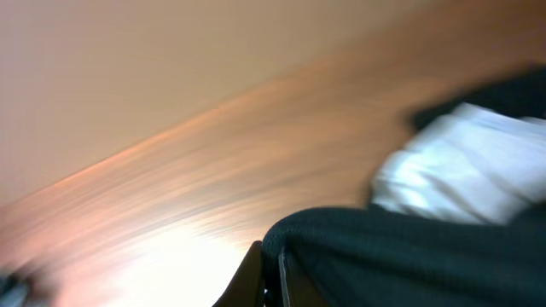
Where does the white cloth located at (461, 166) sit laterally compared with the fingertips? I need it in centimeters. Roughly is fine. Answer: Estimate: 23 centimeters right.
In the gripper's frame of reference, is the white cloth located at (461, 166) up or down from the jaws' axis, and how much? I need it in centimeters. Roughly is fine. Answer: For the arm to point straight at the white cloth located at (461, 166), its up/down shift in gripper coordinates is 8 centimeters down.
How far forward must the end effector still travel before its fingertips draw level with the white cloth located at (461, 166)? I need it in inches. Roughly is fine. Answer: Approx. 9 inches.
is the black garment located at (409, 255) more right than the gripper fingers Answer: Yes.
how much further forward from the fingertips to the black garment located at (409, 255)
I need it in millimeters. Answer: Around 169 millimeters forward.
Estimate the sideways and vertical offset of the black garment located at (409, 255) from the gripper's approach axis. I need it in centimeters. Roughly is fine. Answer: It's 16 centimeters right and 17 centimeters down in the gripper's frame.
